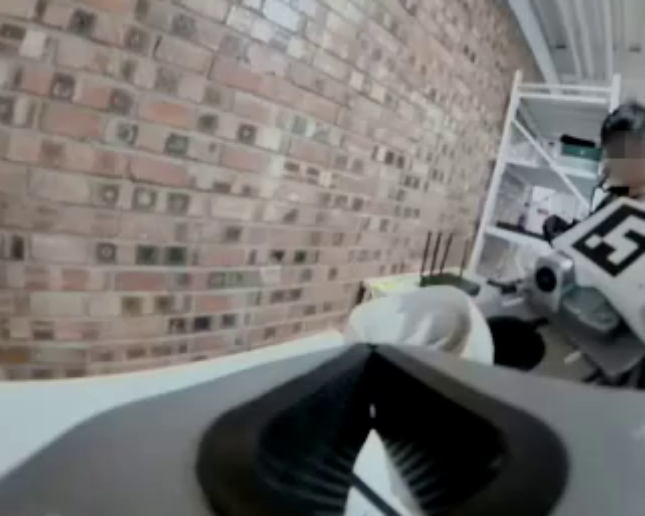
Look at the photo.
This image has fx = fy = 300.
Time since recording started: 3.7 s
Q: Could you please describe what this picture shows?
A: A wide-angle view past a dark gripper shows a room with a long wall, a white shelving unit, a white bin-like container, and a person at the right edge holding a board with a black-and-white pattern.
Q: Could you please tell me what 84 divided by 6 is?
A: 84 divided by 6 is 14.
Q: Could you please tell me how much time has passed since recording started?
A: It has been 3.7 seconds since recording started.
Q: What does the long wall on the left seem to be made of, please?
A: It seems to be made of bricks.
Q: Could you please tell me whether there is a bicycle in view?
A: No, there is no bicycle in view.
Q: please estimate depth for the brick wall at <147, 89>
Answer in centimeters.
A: ~49.3 centimetres.
